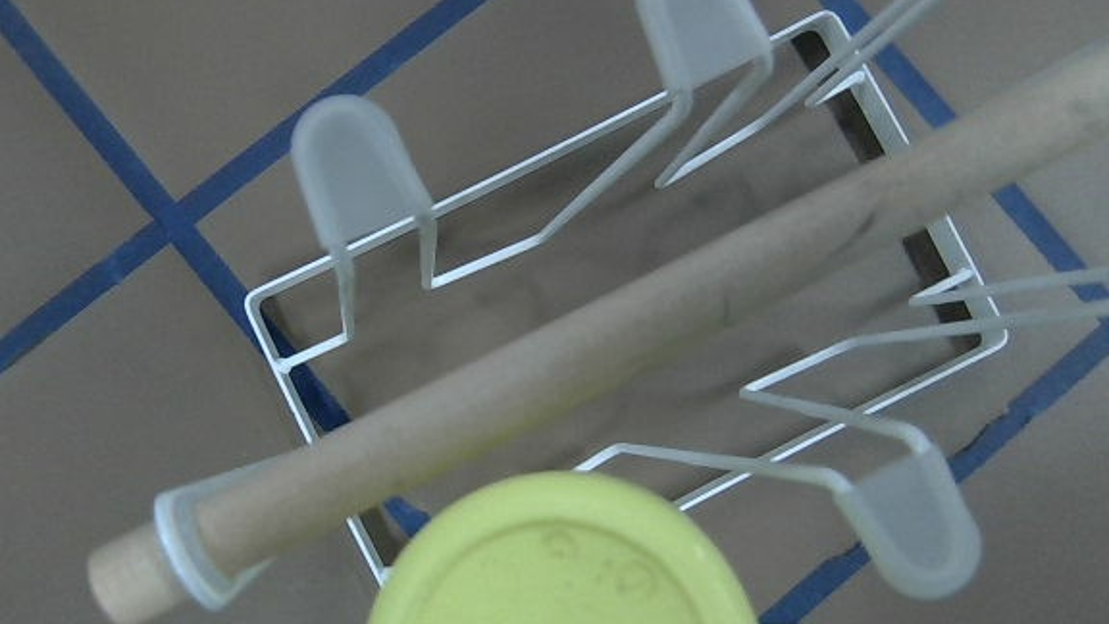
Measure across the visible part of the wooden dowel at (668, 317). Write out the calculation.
Real size ≈ 1.2 cm
Endpoints: (648, 277), (683, 347)
Apparent size = sqrt((683 - 648)^2 + (347 - 277)^2) = 78 px
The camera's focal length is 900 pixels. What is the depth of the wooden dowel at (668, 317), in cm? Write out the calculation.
Depth = focal length * real size / apparent size = 900 * 1.2 / 78 = 13.8 cm
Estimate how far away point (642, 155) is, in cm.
31.1
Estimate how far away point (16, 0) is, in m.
0.309
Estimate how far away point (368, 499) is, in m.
0.135
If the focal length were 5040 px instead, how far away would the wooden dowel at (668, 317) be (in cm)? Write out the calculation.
Depth = focal length * real size / apparent size = 5040 * 1.2 / 78 = 77.5 cm
